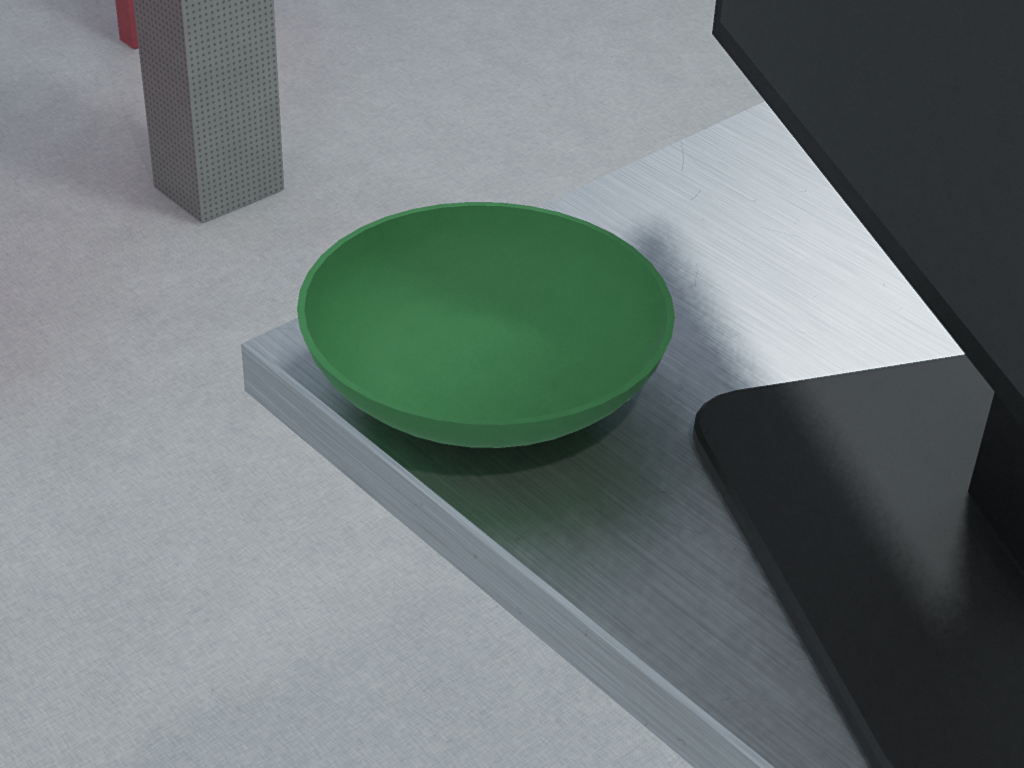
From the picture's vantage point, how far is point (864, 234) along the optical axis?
0.830 metres

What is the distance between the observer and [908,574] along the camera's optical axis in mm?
635

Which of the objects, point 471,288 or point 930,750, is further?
point 471,288

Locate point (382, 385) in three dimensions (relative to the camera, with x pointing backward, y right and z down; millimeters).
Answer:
(-718, -54, 1)

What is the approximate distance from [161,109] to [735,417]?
1.563 metres

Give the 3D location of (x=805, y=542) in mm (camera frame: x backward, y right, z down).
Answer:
(-646, 110, 59)

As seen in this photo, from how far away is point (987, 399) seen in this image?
717 millimetres

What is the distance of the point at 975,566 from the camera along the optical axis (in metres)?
0.639

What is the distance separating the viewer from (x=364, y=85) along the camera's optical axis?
8.110ft

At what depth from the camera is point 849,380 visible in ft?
2.376

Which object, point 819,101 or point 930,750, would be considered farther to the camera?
point 819,101

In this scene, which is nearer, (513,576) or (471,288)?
(513,576)

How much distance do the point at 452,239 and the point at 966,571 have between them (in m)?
0.270

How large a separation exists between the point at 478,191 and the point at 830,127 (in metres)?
1.559

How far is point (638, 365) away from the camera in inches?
27.96

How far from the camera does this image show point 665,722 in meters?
0.611

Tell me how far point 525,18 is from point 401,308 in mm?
1973
